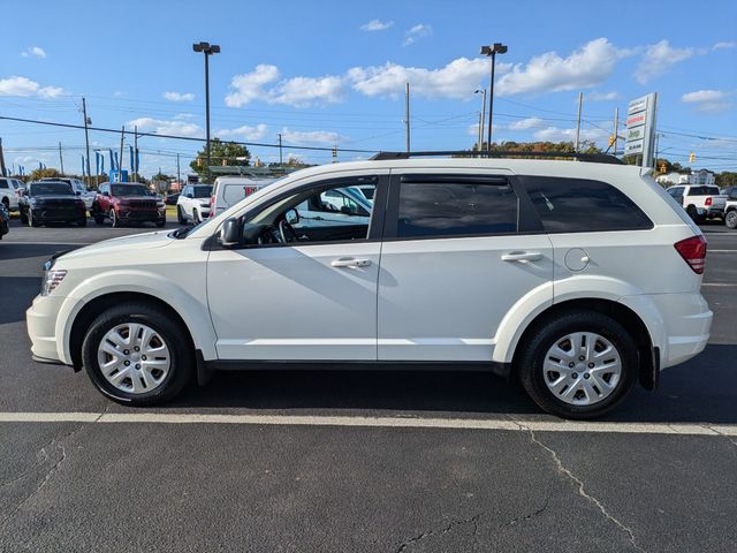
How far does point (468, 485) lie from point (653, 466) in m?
1.19

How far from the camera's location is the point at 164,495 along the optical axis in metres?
2.98

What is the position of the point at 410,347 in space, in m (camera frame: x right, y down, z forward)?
(0.29, 0.50, 3.90)

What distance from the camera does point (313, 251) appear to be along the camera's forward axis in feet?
12.7

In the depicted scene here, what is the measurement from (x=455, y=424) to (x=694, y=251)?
6.64ft

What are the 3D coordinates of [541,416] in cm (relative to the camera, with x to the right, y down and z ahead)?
(127, 102, 408)

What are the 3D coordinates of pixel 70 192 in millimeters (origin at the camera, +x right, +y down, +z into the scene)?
(-11964, -3355, 22391)

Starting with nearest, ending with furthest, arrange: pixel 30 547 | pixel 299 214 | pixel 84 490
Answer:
pixel 30 547 < pixel 84 490 < pixel 299 214

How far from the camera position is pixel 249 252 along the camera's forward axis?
390 centimetres

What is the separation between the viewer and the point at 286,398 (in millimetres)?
4387

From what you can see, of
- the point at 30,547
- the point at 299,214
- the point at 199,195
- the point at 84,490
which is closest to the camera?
the point at 30,547

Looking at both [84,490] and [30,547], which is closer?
[30,547]

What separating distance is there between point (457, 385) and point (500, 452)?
1.21m

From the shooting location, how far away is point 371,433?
376 cm

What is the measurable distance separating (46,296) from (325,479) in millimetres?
2514

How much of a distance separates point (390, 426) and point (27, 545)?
217 centimetres

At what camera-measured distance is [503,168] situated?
3.98m

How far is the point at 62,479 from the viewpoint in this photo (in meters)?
3.13

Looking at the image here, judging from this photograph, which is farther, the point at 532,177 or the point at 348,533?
the point at 532,177

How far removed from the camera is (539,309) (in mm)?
3803

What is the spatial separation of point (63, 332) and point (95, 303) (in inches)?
11.7

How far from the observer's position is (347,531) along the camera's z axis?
2693 mm
